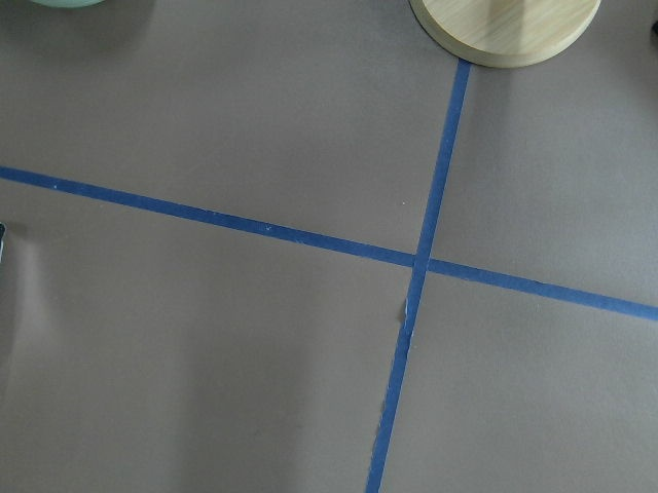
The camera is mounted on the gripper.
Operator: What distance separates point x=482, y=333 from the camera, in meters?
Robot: approximately 0.352 m
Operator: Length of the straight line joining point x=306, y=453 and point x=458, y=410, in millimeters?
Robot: approximately 116 mm
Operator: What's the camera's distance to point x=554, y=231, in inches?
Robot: approximately 13.9 in
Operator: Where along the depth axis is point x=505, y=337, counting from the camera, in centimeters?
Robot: approximately 35.2 cm
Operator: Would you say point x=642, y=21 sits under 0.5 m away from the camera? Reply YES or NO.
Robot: YES
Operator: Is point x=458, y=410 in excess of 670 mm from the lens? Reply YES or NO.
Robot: NO
